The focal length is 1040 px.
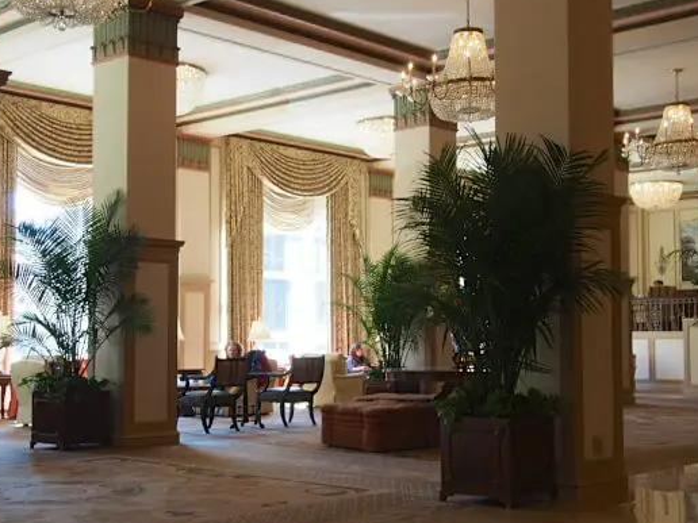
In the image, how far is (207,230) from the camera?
18.4 metres

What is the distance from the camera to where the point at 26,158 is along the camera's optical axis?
15.9m

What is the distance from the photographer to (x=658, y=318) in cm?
2325

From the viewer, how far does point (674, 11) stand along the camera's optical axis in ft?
39.7

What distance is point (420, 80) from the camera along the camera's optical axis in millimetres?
14089

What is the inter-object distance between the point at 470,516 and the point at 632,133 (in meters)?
12.9

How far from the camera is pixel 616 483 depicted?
24.8 ft

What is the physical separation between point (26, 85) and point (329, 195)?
696cm

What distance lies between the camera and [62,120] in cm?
1636

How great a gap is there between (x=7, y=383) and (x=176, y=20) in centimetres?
607

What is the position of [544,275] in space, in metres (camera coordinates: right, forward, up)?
(1.33, 7.06, -0.09)

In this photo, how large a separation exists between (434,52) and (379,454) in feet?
20.1

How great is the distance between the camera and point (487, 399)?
7100 millimetres

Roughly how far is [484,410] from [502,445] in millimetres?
287

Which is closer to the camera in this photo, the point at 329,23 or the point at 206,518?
the point at 206,518

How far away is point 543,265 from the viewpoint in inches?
274

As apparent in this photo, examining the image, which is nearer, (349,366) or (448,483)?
(448,483)

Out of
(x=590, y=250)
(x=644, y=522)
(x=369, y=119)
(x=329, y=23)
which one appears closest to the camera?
(x=644, y=522)

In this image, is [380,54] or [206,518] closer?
[206,518]

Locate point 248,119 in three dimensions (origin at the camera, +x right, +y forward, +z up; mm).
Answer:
(-1672, 17256, 2356)

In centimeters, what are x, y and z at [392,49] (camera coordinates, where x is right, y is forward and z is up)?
(58, 1370, 279)

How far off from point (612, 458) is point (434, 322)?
171 cm

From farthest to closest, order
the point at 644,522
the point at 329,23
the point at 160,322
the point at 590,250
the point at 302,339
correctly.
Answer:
1. the point at 302,339
2. the point at 329,23
3. the point at 160,322
4. the point at 590,250
5. the point at 644,522
